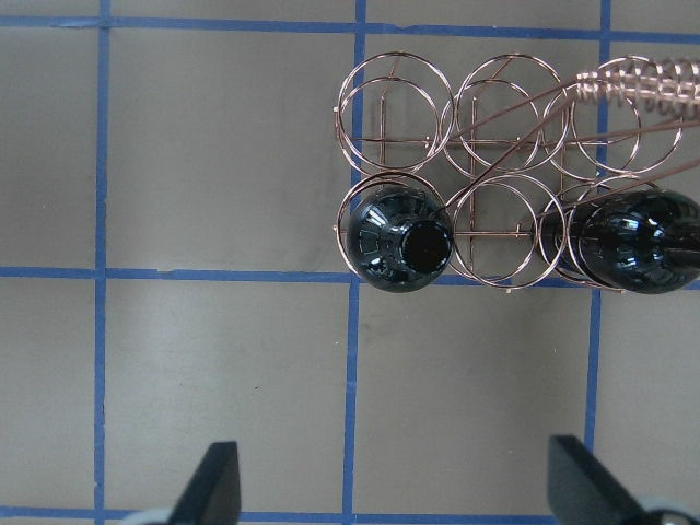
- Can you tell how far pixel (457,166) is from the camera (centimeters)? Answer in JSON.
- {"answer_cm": 45.4}
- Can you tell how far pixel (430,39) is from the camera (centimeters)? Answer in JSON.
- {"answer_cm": 48.2}
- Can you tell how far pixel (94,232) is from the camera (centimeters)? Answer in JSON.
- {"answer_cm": 48.3}
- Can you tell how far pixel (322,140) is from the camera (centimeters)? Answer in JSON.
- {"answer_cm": 48.4}
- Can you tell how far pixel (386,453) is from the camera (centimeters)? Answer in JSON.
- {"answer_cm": 49.7}
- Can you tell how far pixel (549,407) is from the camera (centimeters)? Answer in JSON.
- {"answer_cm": 49.8}
